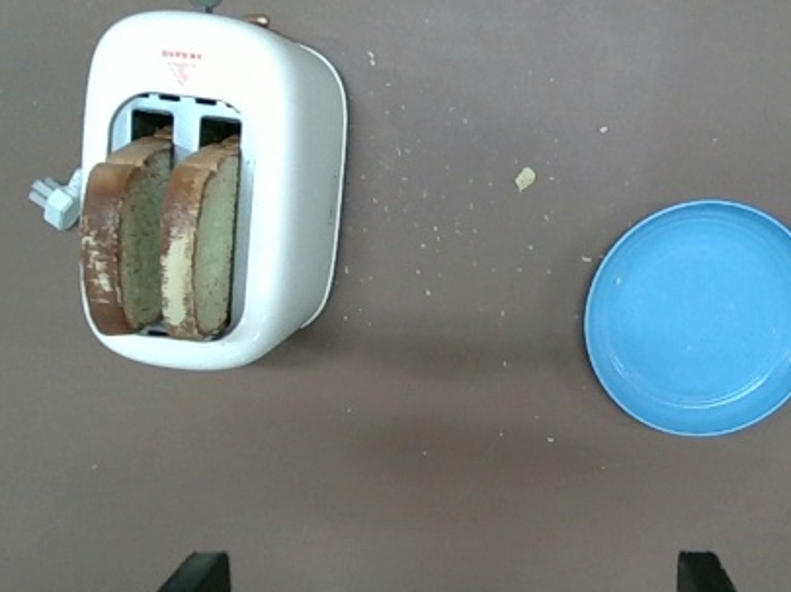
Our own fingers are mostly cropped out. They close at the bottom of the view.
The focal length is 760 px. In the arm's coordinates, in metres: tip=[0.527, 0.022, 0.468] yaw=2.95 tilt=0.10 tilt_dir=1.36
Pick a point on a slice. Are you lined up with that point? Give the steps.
Slice: pixel (200, 204)
Spot straight below the gripper: (492, 250)
Gap right in the image ~ -0.148 m
Gap up in the image ~ 0.061 m
Image right, in the arm's axes = (cos(yaw), sin(yaw)) = (cos(2.95), sin(2.95)) = (-0.982, 0.190)
Image up, in the arm's axes = (-sin(yaw), cos(yaw)) = (-0.190, -0.982)
Move = gap right * image right + gap up * image up = -0.148 * (-0.982, 0.190) + 0.061 * (-0.190, -0.982) = (0.134, -0.088) m
Goal = tip + move = (0.527, 0.022) + (0.134, -0.088) = (0.661, -0.066) m
Distance to move = sqrt(0.134**2 + (-0.088)**2) = 0.160 m
Lined up (within 0.02 m)? 0.160 >= 0.02, so no
